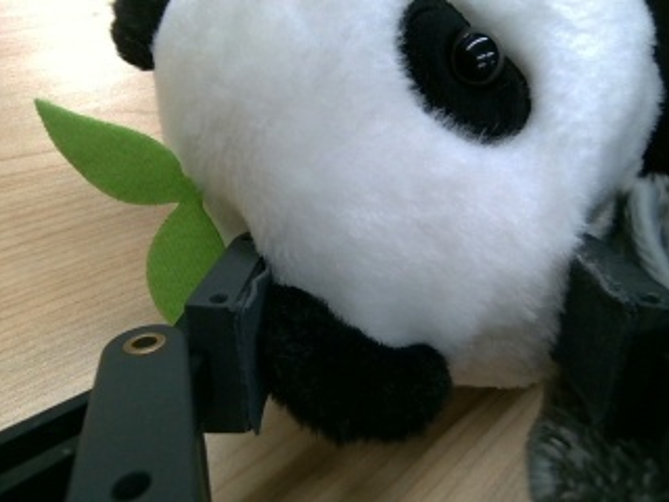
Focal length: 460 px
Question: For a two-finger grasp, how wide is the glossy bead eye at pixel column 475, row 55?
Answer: For the glossy bead eye at pixel column 475, row 55, the width is 0.4 inches.

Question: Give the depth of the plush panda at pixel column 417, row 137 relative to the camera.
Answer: The depth of the plush panda at pixel column 417, row 137 is 3.4 inches.

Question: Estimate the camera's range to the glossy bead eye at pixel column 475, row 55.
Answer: The depth of the glossy bead eye at pixel column 475, row 55 is 3.5 inches.

